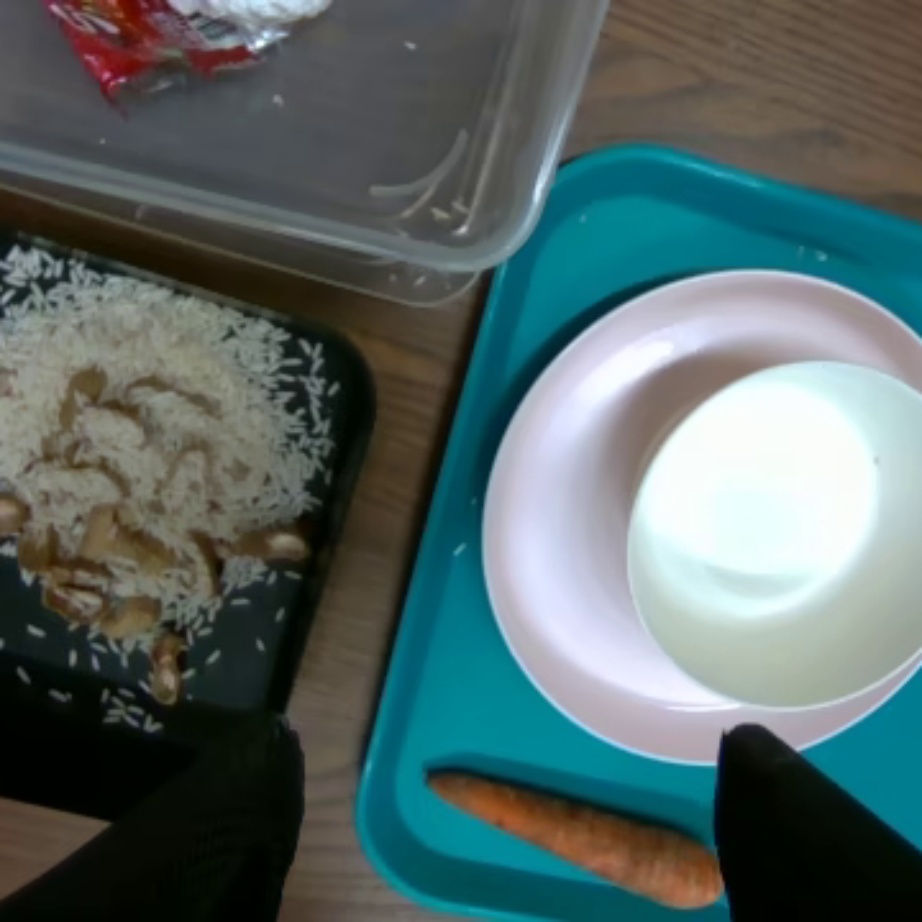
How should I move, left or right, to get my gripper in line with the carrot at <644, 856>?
Right.
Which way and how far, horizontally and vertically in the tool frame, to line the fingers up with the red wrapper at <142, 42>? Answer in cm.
10.4 cm to the left and 7.6 cm up.
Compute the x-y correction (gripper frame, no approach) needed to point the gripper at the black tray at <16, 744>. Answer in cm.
18.8 cm to the left and 16.2 cm down.
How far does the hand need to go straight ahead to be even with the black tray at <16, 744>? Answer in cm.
16.3 cm.
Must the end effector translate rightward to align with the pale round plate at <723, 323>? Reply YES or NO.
YES.
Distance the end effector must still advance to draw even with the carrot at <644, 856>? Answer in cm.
15.4 cm.
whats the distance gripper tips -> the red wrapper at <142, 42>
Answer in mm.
230 mm.
